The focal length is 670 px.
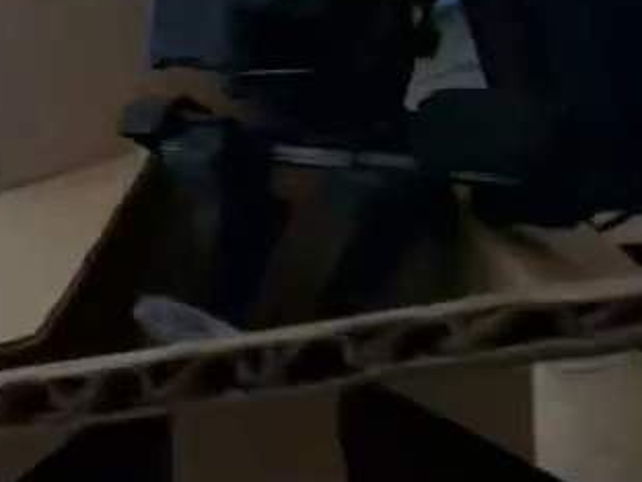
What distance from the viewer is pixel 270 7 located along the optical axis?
0.208m

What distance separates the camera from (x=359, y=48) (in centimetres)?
21.5

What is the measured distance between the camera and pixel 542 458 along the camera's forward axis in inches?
19.56

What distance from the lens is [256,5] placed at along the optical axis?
21.0 cm

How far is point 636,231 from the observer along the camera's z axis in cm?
70.3

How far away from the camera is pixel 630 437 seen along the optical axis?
48.7 centimetres

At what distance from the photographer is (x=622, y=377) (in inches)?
21.45
